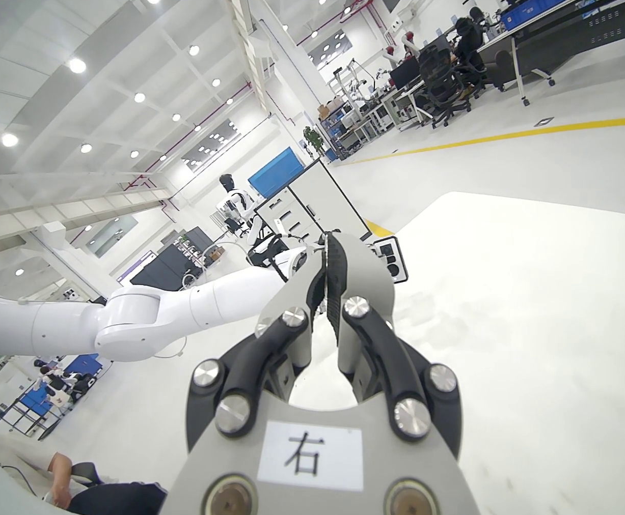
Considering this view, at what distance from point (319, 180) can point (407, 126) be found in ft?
12.526

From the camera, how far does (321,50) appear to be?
5.471 metres

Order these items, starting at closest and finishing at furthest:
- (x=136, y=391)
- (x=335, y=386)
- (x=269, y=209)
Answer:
1. (x=335, y=386)
2. (x=269, y=209)
3. (x=136, y=391)

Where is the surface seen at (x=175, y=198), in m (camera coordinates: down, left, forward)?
(-1.423, 3.212, 5.783)

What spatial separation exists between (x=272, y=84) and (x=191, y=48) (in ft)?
7.136

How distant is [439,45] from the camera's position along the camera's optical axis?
9.951 ft

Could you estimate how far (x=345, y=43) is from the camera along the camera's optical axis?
546.0cm

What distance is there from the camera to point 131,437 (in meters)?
2.197

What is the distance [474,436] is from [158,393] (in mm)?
3200

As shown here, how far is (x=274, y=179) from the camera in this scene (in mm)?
2043

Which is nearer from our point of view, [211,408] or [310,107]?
[211,408]

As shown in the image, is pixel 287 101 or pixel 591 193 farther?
pixel 287 101

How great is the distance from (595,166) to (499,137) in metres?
1.145

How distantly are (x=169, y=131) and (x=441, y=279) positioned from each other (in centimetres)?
669.3

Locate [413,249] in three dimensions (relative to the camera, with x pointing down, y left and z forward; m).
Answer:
(-0.020, -0.218, 0.511)

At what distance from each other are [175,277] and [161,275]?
0.814 feet

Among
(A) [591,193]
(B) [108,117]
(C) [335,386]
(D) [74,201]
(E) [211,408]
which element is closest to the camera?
(E) [211,408]

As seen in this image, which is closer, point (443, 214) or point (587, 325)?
point (587, 325)

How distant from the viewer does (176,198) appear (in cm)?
578.5

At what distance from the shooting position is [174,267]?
4.488m

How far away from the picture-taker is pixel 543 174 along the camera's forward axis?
4.724 feet

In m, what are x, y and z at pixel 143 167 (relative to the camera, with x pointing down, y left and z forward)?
(-2.140, 3.963, 5.645)

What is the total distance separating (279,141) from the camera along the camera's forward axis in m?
5.937
